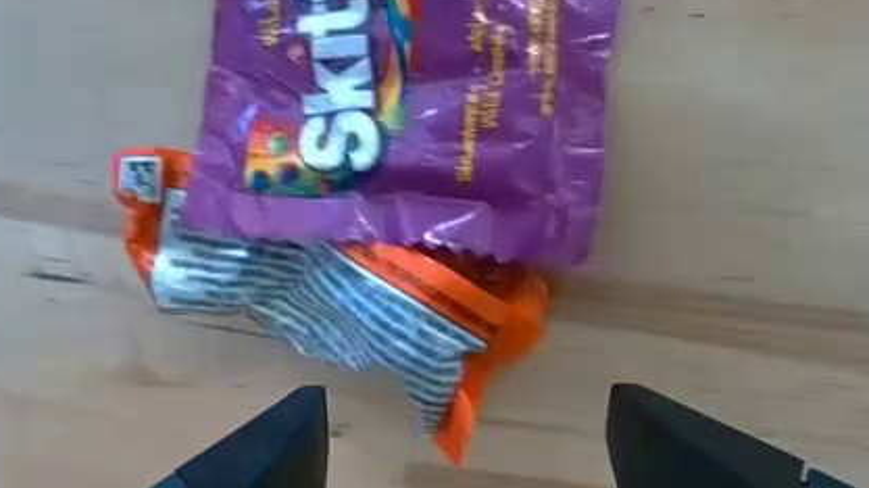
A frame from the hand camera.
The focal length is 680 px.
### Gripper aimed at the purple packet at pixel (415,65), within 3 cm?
Nope

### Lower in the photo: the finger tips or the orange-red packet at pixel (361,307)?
The finger tips

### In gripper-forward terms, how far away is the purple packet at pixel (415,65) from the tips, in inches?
~1 in

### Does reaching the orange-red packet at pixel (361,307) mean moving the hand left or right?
Left

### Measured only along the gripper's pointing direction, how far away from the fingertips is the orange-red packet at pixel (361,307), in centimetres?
~1 cm

